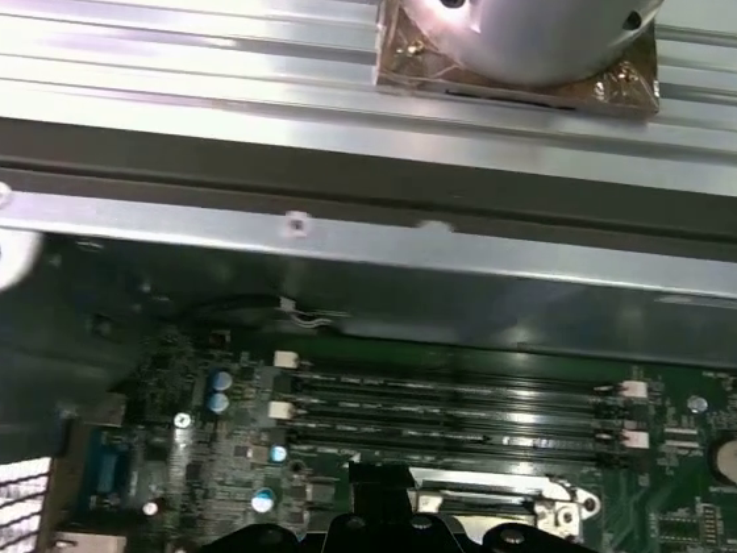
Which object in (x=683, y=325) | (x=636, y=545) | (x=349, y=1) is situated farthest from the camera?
(x=349, y=1)

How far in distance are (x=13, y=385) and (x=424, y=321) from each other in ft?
0.450

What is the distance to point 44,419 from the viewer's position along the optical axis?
150 mm

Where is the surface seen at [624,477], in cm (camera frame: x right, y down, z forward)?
(11.4, 8.9, 23.2)

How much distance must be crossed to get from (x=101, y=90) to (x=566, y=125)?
253 millimetres

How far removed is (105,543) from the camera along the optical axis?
179 millimetres

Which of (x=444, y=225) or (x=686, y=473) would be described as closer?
(x=444, y=225)

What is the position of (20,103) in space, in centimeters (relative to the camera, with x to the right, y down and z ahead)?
(-17.8, -8.9, 25.9)

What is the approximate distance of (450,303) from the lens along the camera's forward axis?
6.92 inches

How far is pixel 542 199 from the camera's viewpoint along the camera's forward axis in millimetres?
92

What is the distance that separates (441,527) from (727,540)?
19.2cm

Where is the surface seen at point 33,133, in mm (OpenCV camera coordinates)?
(-57, -24, 85)

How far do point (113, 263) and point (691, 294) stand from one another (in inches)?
5.26

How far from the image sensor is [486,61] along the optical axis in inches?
11.32

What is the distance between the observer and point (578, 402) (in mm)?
236

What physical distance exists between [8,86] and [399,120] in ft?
0.670

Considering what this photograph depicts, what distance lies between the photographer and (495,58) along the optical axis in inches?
11.23

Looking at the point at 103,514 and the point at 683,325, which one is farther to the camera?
the point at 103,514

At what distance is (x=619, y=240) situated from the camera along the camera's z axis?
9.3 cm

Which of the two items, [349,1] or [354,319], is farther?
[349,1]

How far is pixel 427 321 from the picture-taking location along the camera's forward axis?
204 mm

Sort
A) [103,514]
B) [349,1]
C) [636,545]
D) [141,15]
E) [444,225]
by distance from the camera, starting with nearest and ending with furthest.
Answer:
[444,225], [103,514], [636,545], [141,15], [349,1]

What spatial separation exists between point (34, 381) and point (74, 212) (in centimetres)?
6.1
